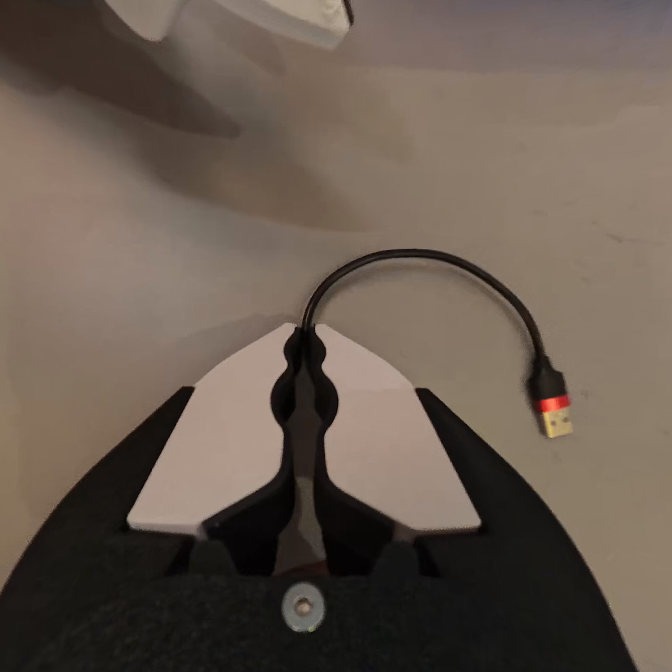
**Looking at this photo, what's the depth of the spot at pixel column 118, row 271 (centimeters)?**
13.9 centimeters.

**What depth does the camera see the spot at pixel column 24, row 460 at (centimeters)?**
12.5 centimeters.

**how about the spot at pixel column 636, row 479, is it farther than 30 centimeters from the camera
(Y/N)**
N.

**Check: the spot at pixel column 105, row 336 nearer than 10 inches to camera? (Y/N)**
Y.

